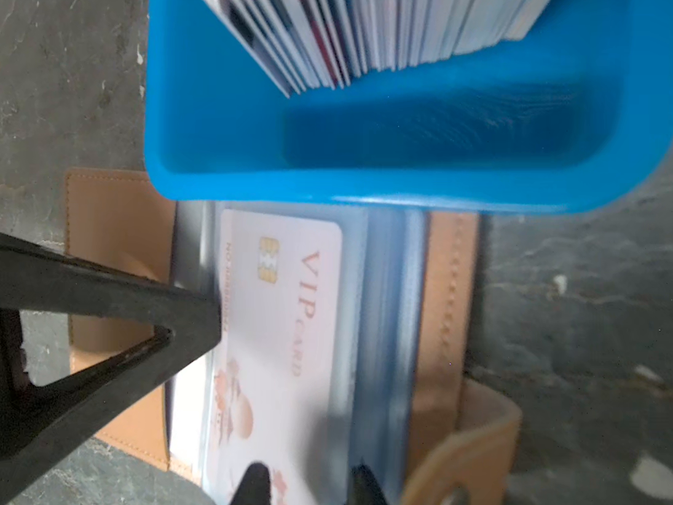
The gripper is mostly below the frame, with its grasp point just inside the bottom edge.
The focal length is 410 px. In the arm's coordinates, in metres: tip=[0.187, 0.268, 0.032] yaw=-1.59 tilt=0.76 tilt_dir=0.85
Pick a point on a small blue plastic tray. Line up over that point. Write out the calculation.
Small blue plastic tray: pixel (528, 125)
Spot straight below the gripper: (330, 472)
Error right in the picture ≈ 0.041 m
Error up in the picture ≈ 0.075 m
Picture right, in the arm's axes = (cos(yaw), sin(yaw)) = (cos(-1.59), sin(-1.59)) = (-0.019, -1.000)
Picture up, in the arm's axes = (-sin(yaw), cos(yaw)) = (1.000, -0.019)
Move = error right * picture right + error up * picture up = 0.041 * (-0.019, -1.000) + 0.075 * (1.000, -0.019) = (0.074, -0.042) m
Target = tip + move = (0.187, 0.268) + (0.074, -0.042) = (0.261, 0.226) m
Length of the move = sqrt(0.074^2 + (-0.042)^2) = 0.085 m
Lined up already (within 0.02 m)? 0.085 >= 0.02, so no
